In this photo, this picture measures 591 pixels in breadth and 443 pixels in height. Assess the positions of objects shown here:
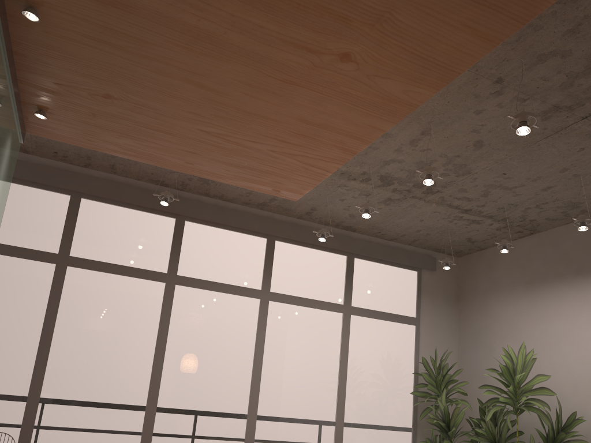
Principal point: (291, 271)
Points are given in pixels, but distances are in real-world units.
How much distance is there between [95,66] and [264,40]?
0.75 metres

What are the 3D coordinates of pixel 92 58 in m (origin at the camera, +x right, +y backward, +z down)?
(-0.80, -2.04, -0.85)

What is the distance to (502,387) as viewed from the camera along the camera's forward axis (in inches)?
223

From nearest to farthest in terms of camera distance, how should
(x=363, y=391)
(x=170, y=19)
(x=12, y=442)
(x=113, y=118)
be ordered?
(x=170, y=19), (x=113, y=118), (x=12, y=442), (x=363, y=391)

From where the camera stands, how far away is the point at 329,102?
2183 millimetres

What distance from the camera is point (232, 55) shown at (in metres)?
1.94

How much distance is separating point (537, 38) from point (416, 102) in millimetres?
1188

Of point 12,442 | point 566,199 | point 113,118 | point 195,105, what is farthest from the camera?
point 566,199

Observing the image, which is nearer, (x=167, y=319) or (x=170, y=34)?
(x=170, y=34)

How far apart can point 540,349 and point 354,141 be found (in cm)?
391

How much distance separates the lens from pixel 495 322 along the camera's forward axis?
594 cm

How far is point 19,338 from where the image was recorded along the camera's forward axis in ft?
14.8

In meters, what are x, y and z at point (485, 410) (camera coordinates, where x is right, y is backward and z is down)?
(1.84, -4.84, 1.33)

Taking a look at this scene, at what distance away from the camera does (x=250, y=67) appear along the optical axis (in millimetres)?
2000

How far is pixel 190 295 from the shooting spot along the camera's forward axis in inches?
205

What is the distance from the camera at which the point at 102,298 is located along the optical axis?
4.86m

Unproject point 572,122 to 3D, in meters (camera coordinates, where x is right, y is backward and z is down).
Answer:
(1.93, -3.51, -1.02)

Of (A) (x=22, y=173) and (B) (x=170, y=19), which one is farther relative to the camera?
(A) (x=22, y=173)

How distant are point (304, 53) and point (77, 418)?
156 inches

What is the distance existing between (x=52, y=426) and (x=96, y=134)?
2.98m

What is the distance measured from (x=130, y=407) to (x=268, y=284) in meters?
1.87

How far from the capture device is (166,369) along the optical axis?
4.97 metres

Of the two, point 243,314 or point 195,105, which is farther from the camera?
point 243,314
